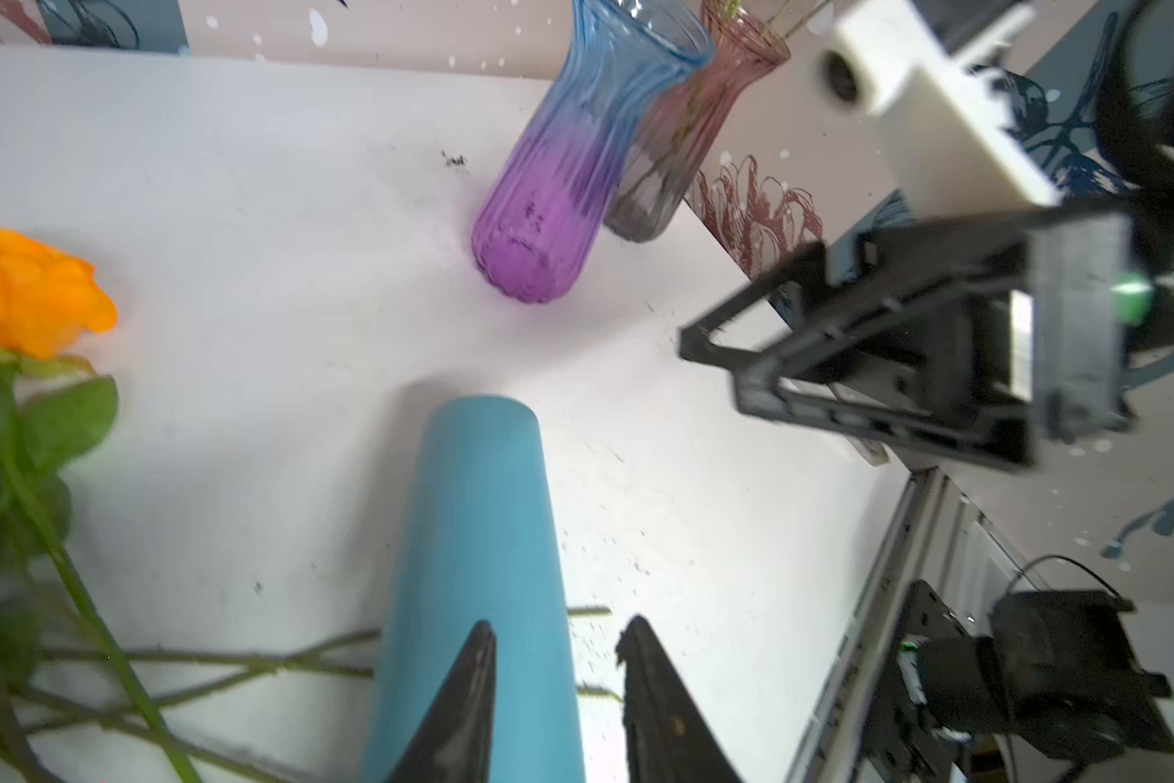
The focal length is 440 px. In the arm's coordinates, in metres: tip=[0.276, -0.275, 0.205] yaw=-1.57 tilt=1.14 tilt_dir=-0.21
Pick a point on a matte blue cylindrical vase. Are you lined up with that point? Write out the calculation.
Matte blue cylindrical vase: at (475, 545)
Going straight down, the gripper lands at: (402, 695)
Gap right in the picture ≈ 0.008 m
Gap up in the picture ≈ 0.050 m
Picture right, in the arm's axes = (cos(yaw), sin(yaw)) = (cos(-1.57), sin(-1.57)) = (0.001, -1.000)
Picture up, in the arm's axes = (-sin(yaw), cos(yaw)) = (1.000, 0.001)
Move = gap right × picture right + gap up × picture up = 0.008 × (0.001, -1.000) + 0.050 × (1.000, 0.001) = (0.050, -0.008) m
Target = tip + move = (0.276, -0.275) + (0.050, -0.008) = (0.326, -0.283) m
Length of the move = √(0.050² + (-0.008)²) = 0.051 m
Lined up (within 0.02 m)? 0.051 ≥ 0.02, so no
